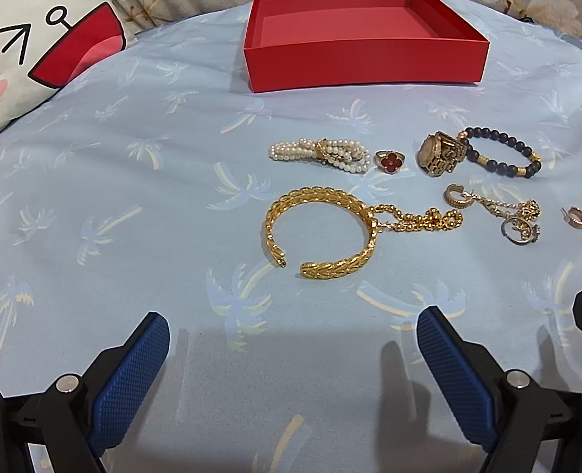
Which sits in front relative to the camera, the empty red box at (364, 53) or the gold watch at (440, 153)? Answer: gold watch
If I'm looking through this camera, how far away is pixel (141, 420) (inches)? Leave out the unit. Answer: 4.5
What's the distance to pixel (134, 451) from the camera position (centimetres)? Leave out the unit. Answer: 10.5
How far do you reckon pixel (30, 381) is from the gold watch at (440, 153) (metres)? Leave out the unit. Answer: 0.274
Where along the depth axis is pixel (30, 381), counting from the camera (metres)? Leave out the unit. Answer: 0.121
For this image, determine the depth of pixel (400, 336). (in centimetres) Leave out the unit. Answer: 13.4
